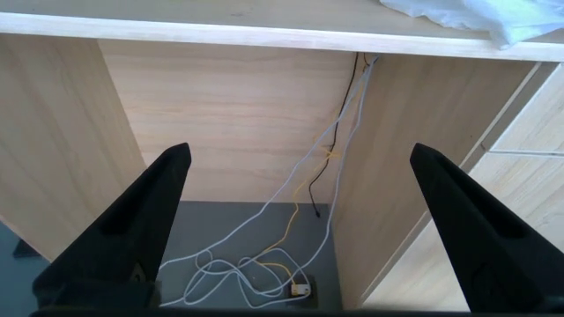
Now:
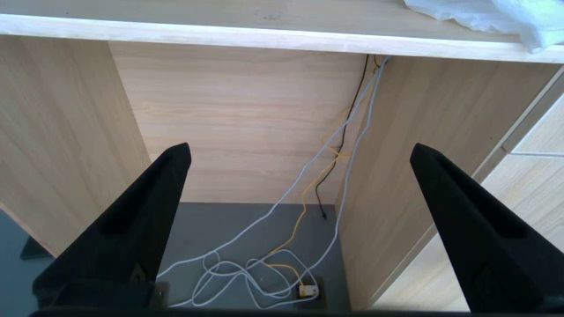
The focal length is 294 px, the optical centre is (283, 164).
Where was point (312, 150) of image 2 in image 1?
[304, 148]
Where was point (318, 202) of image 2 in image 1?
[311, 201]
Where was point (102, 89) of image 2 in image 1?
[91, 87]
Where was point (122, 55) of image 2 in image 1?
[111, 54]
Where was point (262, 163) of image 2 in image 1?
[254, 162]
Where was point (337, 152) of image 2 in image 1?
[329, 151]
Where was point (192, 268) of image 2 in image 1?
[184, 266]
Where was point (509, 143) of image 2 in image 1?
[488, 141]
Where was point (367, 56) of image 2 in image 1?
[357, 55]
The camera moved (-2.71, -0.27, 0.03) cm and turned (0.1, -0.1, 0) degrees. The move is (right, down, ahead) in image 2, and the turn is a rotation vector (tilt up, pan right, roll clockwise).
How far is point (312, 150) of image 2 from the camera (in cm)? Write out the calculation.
Same point in image 1: (304, 148)
Lens distortion: small
Corrected for the turn = (304, 148) rotated by (-0.1, 0.1, 0) degrees = (305, 149)
Parallax in x = 305 - 312 = -7 px, too small to triangulate
Depth by eye: about 107.0 cm
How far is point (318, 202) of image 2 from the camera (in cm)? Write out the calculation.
Same point in image 1: (311, 201)
Lens distortion: small
Corrected for the turn = (311, 201) rotated by (-0.1, 0.1, 0) degrees = (312, 202)
Parallax in x = 312 - 318 = -6 px, too small to triangulate
Depth by eye: about 128.8 cm
